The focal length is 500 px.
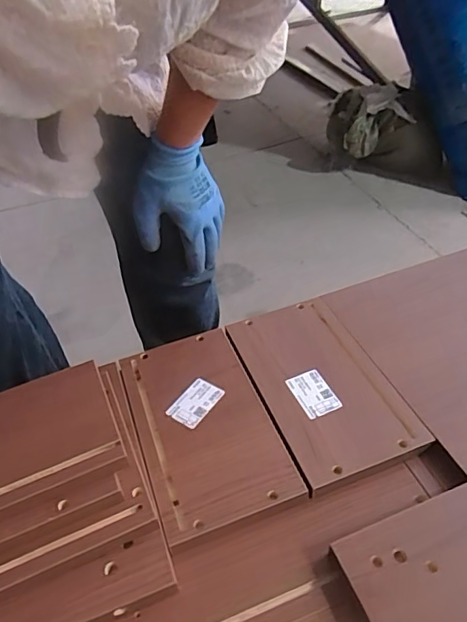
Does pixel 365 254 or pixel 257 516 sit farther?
pixel 365 254

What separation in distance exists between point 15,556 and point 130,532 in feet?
0.314

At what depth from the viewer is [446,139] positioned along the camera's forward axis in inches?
59.89

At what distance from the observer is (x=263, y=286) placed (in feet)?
4.338

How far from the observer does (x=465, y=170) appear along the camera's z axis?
150.4cm

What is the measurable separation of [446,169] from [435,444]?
1.284 m

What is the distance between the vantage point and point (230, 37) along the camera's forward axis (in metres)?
0.441

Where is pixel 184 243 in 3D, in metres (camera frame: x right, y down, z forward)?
(-0.061, -0.083, 0.615)

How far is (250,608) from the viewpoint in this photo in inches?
16.57

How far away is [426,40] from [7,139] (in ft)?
4.546

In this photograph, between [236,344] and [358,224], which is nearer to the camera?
[236,344]

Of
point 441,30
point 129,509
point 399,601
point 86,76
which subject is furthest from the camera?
point 441,30

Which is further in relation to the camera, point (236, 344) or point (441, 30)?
point (441, 30)

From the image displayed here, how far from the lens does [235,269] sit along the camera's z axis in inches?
52.73

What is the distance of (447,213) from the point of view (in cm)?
151.0

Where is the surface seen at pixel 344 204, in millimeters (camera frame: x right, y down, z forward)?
(365, -349, 1631)

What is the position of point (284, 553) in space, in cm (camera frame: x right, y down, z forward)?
(4.7, 22.2, 45.5)

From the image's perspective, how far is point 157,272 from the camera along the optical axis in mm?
692

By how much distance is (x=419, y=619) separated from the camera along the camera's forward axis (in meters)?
0.385

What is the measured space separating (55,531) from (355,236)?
4.116ft

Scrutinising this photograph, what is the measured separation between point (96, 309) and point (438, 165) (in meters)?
1.140

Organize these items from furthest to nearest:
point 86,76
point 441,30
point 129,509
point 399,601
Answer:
point 441,30 → point 129,509 → point 399,601 → point 86,76

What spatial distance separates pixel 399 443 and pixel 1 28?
47.1 centimetres
